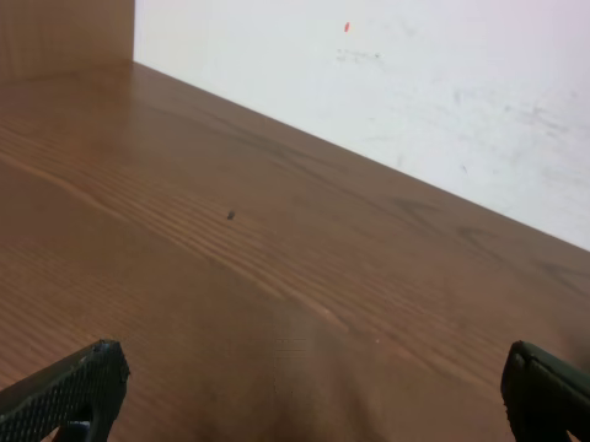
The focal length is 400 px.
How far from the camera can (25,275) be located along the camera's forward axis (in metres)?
0.295

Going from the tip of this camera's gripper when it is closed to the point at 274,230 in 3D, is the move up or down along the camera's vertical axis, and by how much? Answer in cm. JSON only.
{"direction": "up", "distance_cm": 2.4}

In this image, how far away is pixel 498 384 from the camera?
1.047 feet

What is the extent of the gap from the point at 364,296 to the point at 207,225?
0.543 ft

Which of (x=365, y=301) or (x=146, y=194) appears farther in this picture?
(x=146, y=194)

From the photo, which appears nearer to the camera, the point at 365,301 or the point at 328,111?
the point at 365,301

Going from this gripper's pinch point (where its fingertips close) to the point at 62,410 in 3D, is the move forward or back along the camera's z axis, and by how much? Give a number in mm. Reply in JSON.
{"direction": "back", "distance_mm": 19}

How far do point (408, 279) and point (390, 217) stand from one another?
4.29 inches

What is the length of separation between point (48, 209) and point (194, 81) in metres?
0.393

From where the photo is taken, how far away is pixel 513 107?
1.673ft

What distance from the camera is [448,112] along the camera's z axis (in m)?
0.544

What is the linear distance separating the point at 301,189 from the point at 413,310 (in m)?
0.202

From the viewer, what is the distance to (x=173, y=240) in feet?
1.197

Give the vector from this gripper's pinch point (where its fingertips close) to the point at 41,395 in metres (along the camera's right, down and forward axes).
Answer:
(-0.047, -0.003, -0.025)

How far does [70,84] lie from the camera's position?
56.9 cm

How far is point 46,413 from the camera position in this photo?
7.2cm

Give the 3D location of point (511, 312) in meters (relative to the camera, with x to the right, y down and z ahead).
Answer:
(0.223, 0.094, 0.399)

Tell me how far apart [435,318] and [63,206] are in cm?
35.4

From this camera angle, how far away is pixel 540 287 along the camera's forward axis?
1.476 feet

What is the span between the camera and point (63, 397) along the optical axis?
7.6cm

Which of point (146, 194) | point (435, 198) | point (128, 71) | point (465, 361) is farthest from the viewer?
point (128, 71)

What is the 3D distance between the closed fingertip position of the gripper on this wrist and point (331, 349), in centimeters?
22.5

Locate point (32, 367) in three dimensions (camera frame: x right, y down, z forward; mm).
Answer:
(-158, 89, 244)

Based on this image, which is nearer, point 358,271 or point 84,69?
point 358,271

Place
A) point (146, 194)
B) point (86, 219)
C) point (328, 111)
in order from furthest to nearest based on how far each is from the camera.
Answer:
point (328, 111) → point (146, 194) → point (86, 219)

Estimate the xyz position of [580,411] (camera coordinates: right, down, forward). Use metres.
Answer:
(0.051, 0.034, 0.068)

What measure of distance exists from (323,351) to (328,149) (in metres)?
0.371
